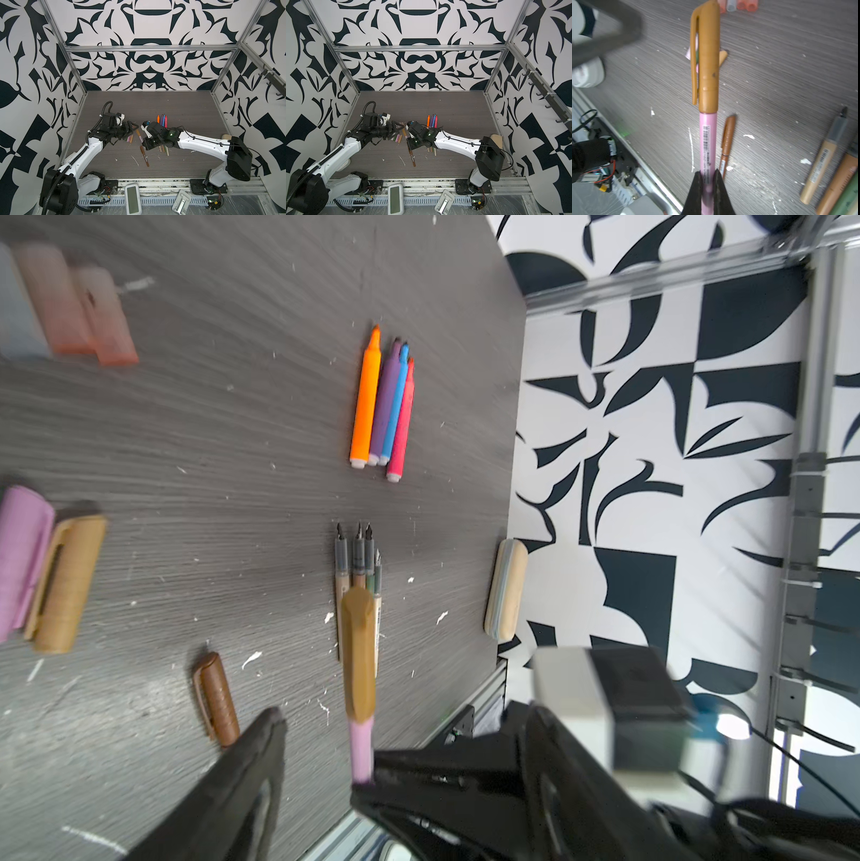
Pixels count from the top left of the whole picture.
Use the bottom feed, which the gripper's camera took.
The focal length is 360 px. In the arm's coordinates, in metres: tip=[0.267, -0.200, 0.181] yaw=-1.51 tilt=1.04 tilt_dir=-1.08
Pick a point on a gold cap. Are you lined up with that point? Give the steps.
Gold cap: at (357, 657)
Spot straight below the gripper: (117, 613)
Gap right in the picture ≈ 0.027 m
Gap up in the picture ≈ 0.000 m
Picture right, in the arm's axes = (cos(yaw), sin(yaw)) = (cos(-1.51), sin(-1.51)) = (0.061, -0.998)
Picture up, in the arm's axes = (-sin(yaw), cos(yaw)) = (0.998, 0.061)
Move = gap right × picture right + gap up × picture up = 0.027 × (0.061, -0.998) + 0.000 × (0.998, 0.061) = (0.002, -0.027) m
New position = tip + move = (0.267, -0.200) + (0.002, -0.027) = (0.269, -0.227) m
Length of the move = √(0.002² + (-0.027)²) = 0.027 m
Lined up (within 0.02 m)? 0.027 ≥ 0.02, so no
